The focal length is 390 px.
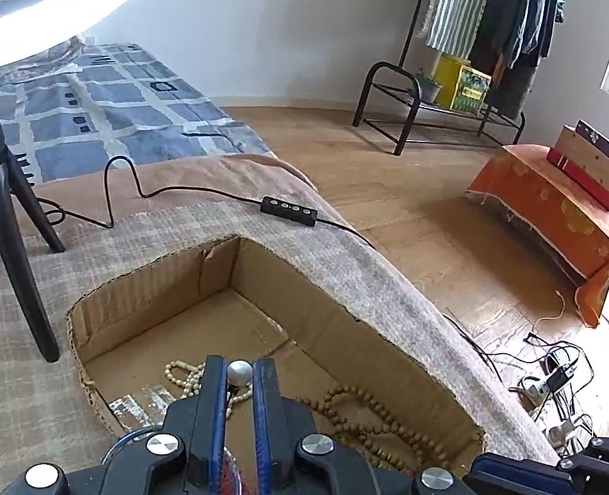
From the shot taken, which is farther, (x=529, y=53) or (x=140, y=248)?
(x=529, y=53)

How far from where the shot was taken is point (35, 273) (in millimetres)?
299

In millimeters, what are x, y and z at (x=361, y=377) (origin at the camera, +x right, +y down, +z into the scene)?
(47, 99, 289)

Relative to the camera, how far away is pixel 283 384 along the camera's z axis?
0.936 ft

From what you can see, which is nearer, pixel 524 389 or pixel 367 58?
pixel 524 389

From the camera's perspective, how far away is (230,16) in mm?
1442

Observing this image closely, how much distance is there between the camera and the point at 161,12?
4.147 ft

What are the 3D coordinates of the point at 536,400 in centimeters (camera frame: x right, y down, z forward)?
(57.9, 34.9, 76.9)

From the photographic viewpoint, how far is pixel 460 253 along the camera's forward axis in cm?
123.3

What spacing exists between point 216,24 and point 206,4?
110mm

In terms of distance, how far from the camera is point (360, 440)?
0.844 feet

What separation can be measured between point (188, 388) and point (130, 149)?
438mm

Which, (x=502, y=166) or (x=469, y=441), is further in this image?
(x=502, y=166)

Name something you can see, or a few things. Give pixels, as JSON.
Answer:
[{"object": "small silver bead", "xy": [239, 371]}, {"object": "pale bead strand", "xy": [181, 372]}]

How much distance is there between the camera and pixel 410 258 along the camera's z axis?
1.117m

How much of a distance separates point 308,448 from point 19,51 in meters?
0.240

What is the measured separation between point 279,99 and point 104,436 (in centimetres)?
187.9

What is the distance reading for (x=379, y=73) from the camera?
1.919 metres
